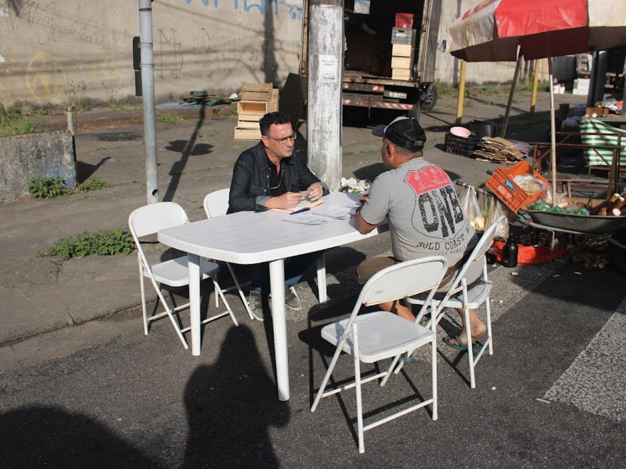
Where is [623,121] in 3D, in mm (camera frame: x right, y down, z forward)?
(5248, -1915, 10263)

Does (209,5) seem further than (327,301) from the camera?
Yes

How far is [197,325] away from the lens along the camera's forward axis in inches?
157

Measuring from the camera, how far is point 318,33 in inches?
260

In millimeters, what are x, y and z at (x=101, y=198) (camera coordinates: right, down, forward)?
(-2595, -438, 7474)

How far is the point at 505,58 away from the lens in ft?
28.0

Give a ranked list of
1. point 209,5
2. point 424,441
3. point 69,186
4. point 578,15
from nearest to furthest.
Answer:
point 424,441 < point 578,15 < point 69,186 < point 209,5

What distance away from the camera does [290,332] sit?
174 inches

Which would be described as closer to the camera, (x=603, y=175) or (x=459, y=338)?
(x=459, y=338)

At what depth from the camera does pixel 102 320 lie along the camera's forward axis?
182 inches

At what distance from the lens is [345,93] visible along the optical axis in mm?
12950

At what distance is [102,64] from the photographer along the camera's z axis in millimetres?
13547

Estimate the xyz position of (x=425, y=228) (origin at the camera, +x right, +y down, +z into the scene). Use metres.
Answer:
(0.66, -0.04, 3.53)

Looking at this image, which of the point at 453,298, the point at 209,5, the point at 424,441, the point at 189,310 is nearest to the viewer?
the point at 424,441

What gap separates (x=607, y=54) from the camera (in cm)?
1454

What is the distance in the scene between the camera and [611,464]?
296 cm

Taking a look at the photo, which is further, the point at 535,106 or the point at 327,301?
the point at 535,106

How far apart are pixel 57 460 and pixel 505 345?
9.42ft

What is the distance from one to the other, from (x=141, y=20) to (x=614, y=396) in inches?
193

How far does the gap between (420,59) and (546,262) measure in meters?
7.91

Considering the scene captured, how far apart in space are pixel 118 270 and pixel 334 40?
334 centimetres

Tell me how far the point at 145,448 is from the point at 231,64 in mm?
14187

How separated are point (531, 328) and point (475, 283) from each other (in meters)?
0.73
